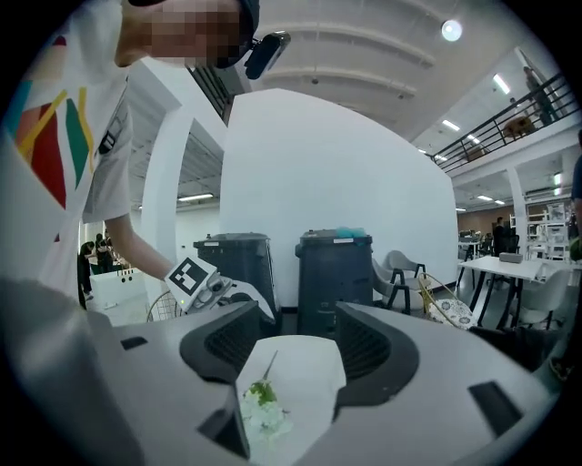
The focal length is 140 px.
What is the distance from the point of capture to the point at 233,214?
175.2 cm

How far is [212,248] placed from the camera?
36.13 inches

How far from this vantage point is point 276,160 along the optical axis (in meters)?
1.715

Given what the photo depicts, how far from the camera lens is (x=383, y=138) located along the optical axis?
1655mm

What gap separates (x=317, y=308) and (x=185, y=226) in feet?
17.938

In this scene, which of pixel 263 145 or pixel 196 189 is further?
pixel 196 189

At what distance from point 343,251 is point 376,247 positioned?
3.529 ft

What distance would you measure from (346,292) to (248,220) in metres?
1.407

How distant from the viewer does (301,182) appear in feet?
5.577

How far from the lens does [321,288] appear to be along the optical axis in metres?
0.930

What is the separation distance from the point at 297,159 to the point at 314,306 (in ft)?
5.612

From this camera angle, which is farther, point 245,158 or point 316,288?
point 245,158

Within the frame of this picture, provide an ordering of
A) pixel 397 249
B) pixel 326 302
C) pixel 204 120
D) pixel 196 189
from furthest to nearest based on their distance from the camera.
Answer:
pixel 196 189, pixel 397 249, pixel 204 120, pixel 326 302

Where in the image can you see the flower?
[264, 405]

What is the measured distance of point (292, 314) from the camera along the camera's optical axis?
160.3 cm

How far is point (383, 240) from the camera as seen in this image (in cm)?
165.7

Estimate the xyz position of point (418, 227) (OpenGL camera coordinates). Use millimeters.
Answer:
(1870, 123, -1630)

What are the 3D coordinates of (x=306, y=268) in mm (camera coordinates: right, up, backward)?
(93, -245, -983)
